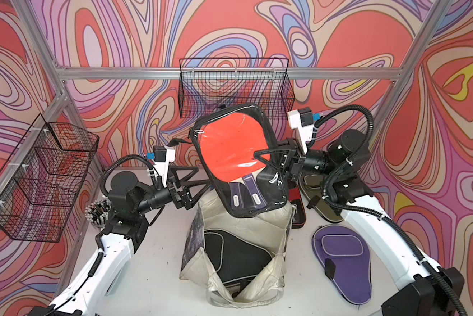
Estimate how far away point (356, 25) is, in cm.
81.9
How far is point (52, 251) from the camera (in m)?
0.894
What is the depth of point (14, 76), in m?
0.738
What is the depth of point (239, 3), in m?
0.782
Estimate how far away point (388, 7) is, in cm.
79.1
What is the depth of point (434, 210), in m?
0.791
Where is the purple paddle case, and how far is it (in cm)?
(343, 256), 91.8 cm
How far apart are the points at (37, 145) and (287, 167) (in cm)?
70.8
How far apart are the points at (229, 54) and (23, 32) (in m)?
0.623
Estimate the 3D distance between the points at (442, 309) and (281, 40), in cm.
82.8
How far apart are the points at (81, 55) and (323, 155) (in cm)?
82.7
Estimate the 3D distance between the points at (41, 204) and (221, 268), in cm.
56.2
